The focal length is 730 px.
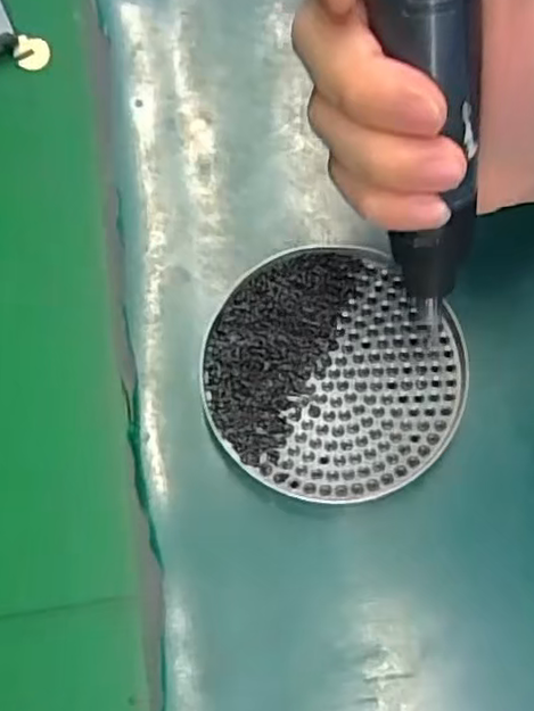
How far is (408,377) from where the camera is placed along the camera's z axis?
32.2cm

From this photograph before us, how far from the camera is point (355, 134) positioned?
0.742ft

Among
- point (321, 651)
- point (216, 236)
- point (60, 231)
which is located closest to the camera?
point (321, 651)

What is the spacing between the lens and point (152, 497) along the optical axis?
0.321m

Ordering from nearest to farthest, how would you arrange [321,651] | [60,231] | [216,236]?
[321,651], [216,236], [60,231]

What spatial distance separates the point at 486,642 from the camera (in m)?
0.300

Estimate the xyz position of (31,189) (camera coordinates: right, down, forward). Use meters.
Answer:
(-0.122, -0.087, 0.403)

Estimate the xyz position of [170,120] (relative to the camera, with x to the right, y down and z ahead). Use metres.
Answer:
(-0.046, -0.117, 0.375)

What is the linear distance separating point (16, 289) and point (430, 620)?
0.901 ft

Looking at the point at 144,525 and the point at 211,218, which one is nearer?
the point at 144,525

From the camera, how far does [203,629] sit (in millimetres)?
306

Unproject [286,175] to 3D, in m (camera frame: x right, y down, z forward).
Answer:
(0.011, -0.089, 0.366)

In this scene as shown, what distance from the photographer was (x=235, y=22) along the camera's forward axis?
1.291ft

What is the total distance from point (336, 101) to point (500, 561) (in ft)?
0.671

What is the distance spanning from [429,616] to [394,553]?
0.098 ft

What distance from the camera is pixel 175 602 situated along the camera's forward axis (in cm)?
30.9

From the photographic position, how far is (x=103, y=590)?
1.156 feet

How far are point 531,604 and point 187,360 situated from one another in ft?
0.608

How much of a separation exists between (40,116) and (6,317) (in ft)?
0.353

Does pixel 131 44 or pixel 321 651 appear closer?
pixel 321 651

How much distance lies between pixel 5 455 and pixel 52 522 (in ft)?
0.145

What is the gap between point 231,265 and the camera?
35.3cm

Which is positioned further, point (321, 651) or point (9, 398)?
point (9, 398)
